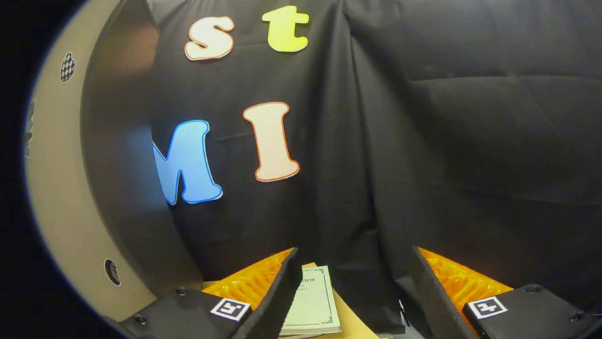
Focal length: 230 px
<question>Give me the range from the camera to point (539, 172). I need it in centimetres.</question>
<answer>28.7cm.</answer>
<question>Does point (339, 97) appear closer to the camera than the pale green booklet seen at (314, 307) in this picture?</question>
<answer>No.</answer>
<question>Which object, point (306, 312) or point (391, 187), has more distance to the camera?</question>
<answer>Point (391, 187).</answer>
<question>camera to point (209, 135) distance pls
I need it in centimetres.</question>
<answer>71.1cm.</answer>
<question>Let me check the distance from the pale green booklet seen at (314, 307) to point (391, 187). I need it in centimetres.</question>
<answer>50.6cm.</answer>
<question>Could you estimate how far point (323, 133) is from the camera? I need it in centimetres.</question>
<answer>81.9cm.</answer>
